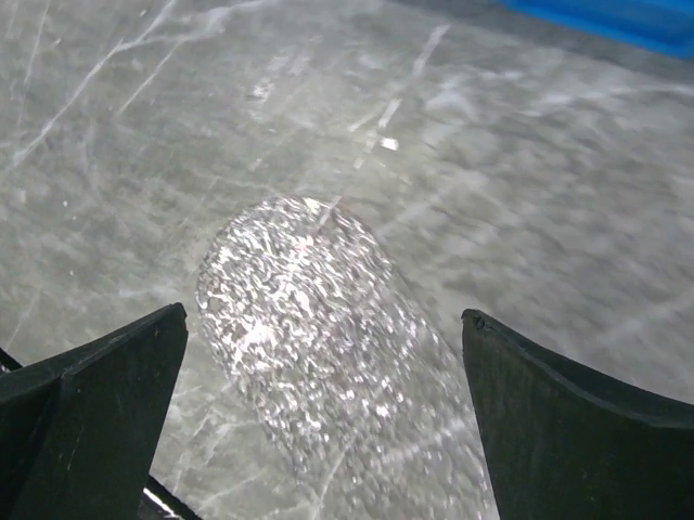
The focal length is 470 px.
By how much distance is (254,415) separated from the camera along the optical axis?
0.278 m

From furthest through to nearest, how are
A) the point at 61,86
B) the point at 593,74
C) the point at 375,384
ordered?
the point at 61,86 → the point at 375,384 → the point at 593,74

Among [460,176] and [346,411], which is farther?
[346,411]

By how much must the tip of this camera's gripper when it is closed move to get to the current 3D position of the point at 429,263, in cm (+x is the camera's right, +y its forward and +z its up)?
(5.1, 9.4, 1.6)

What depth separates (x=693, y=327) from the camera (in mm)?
218

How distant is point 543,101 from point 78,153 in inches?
10.54

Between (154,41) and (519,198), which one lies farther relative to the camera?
(154,41)

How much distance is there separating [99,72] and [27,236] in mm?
118

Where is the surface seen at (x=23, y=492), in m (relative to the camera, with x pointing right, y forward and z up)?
(-0.052, 0.073, -0.037)

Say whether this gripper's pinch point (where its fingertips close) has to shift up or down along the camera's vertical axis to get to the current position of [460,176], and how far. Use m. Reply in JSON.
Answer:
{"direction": "up", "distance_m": 0.060}

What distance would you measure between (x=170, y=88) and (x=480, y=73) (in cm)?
17.1

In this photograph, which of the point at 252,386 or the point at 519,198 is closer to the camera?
the point at 519,198

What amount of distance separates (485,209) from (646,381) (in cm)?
11.2

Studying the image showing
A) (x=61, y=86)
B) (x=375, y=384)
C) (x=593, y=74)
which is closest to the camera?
(x=593, y=74)

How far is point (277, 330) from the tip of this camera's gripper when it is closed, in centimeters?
12.4

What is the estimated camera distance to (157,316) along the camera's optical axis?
12.9cm

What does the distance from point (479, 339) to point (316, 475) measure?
0.184 meters

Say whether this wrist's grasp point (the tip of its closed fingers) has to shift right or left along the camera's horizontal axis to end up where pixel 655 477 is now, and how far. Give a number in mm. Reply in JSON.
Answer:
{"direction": "right", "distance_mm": 46}

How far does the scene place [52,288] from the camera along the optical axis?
0.995 feet

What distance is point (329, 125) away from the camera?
0.814ft

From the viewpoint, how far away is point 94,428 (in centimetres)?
9.4

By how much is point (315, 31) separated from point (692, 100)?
0.180 m

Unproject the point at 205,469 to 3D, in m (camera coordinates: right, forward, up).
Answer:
(-0.088, 0.290, -0.130)

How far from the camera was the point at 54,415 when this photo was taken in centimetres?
8.1

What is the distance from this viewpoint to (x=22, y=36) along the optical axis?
0.288 meters

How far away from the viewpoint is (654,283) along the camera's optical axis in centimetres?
22.0

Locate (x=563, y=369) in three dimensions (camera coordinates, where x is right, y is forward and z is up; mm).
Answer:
(43, 95, -22)
